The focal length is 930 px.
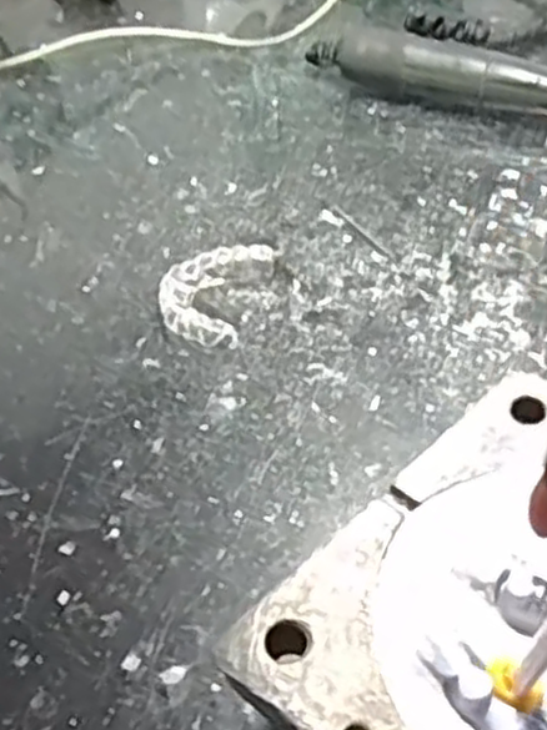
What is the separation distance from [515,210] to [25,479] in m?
0.232

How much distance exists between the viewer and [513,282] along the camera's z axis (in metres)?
0.369

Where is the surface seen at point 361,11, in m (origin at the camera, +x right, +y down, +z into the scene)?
(0.052, -0.203, 0.553)

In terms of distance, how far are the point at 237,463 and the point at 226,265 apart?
0.330ft

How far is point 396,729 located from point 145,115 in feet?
1.183

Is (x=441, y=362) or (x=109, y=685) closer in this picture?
(x=109, y=685)

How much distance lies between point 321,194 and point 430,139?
0.067 m

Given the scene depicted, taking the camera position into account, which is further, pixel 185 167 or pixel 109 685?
pixel 185 167

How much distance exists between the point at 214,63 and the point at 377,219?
16.9 centimetres

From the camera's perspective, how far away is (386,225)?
403mm

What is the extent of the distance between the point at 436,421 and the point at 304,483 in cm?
5.2

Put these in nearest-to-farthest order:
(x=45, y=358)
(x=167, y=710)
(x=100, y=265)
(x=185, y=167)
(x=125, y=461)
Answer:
(x=167, y=710) → (x=125, y=461) → (x=45, y=358) → (x=100, y=265) → (x=185, y=167)

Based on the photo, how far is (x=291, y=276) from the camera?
15.10 inches

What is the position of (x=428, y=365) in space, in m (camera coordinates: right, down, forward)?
(0.058, 0.000, 0.341)

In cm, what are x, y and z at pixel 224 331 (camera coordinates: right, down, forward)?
(-1.8, -1.2, 35.9)

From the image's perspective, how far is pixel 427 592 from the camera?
0.745 feet

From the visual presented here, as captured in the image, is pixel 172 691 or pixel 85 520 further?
pixel 85 520

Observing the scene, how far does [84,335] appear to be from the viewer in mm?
370

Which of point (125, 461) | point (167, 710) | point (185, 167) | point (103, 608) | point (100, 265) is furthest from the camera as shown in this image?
point (185, 167)

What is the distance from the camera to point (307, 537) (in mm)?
291

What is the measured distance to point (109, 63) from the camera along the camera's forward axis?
0.526m

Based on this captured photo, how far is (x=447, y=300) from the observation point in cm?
36.5

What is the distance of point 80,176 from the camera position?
45.1 centimetres
